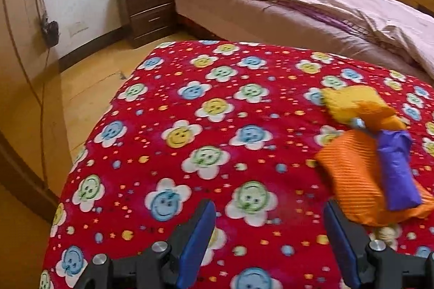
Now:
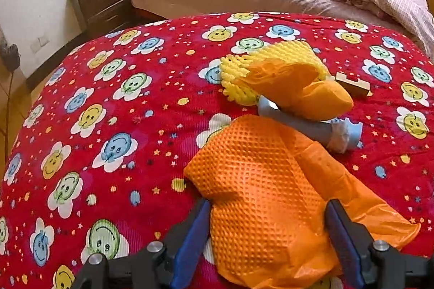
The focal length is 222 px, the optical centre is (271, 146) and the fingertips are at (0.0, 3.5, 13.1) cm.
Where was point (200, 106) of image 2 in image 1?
[312, 118]
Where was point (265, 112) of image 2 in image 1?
[359, 129]
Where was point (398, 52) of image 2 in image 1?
[425, 99]
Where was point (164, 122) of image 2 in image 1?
[289, 124]
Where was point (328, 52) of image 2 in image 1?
[381, 95]
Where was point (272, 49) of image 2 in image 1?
[354, 89]
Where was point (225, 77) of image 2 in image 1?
[331, 103]
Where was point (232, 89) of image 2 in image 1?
[336, 111]
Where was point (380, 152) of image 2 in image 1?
[414, 162]
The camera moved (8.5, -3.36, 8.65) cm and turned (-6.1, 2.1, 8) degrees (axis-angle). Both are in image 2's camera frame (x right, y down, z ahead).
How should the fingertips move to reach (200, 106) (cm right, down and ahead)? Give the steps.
In image 1: (312, 118)
Lens distortion: small
With the camera's turn undone = (312, 118) rotated by (6.1, -2.1, -8) degrees = (298, 89)
Shift in x = 298 − 200 = 98 px
Pixels from centre = 298 − 271 = 27 px
Depth = (focal length × move right − pixels from centre × move ahead) ÷ shift = (222 × 8.5 − 27 × 8.65) ÷ 98 = (1887 − 233.55) ÷ 98 = 1653.45 ÷ 98 = 16.9 cm
Right of the camera ≈ -5.7 cm
Down from the camera ≈ -3.2 cm
From the fingertips = (right, down, depth) − fingertips = (-5.7, -3.2, 16.9) − (0.0, 3.5, 13.1) = (-5.7, -6.7, 3.8) cm
Would the fingertips close on that exact spot? no
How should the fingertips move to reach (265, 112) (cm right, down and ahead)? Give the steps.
In image 1: (359, 129)
Lens distortion: too large to triangulate
Depth ≈ 13.7 cm
Right of the camera = (x − centre x) × depth ÷ focal length = (265 − 271) × 13.7 ÷ 222 = -0.4 cm
Down from the camera = (y − centre y) × depth ÷ focal length = (112 − 146) × 13.7 ÷ 222 = -2.1 cm
From the fingertips = (right, down, depth) − fingertips = (-0.4, -2.1, 13.7) − (0.0, 3.5, 13.1) = (-0.4, -5.6, 0.6) cm
Would the fingertips close on that exact spot? no
